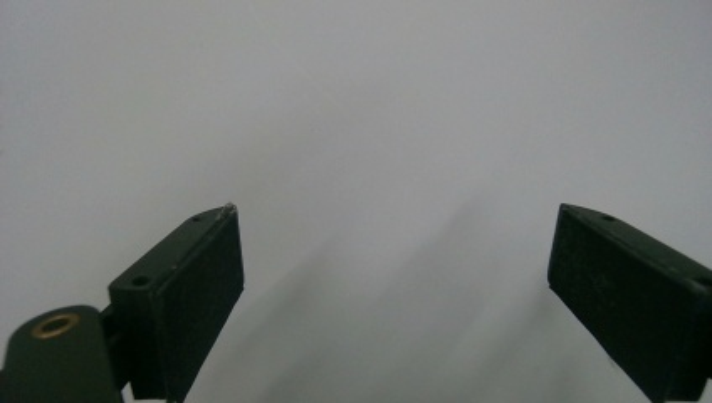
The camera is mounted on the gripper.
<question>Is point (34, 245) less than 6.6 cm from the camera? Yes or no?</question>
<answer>No.</answer>
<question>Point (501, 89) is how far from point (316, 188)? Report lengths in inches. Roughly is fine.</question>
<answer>4 in.</answer>
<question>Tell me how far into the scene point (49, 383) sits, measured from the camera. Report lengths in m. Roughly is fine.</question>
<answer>0.05 m.</answer>
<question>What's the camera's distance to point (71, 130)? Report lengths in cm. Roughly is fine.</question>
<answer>17 cm.</answer>
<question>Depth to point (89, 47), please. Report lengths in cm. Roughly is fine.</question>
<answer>19 cm.</answer>
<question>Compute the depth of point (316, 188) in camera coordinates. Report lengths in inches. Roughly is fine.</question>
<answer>6 in.</answer>
